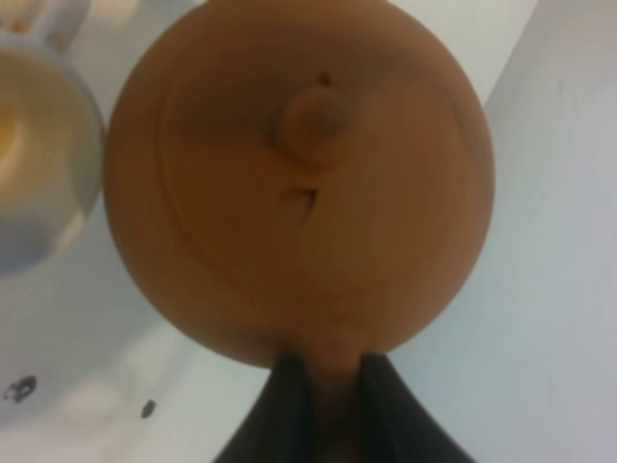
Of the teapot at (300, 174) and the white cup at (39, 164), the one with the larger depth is the white cup.
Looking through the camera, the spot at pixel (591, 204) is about 40 cm away.
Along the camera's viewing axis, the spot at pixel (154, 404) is 27 cm out.
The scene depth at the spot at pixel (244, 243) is 12 cm.
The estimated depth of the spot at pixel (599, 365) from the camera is 38 cm.
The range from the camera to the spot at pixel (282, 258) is 12 cm.
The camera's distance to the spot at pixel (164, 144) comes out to 12 cm.
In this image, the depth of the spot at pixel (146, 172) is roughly 12 cm.
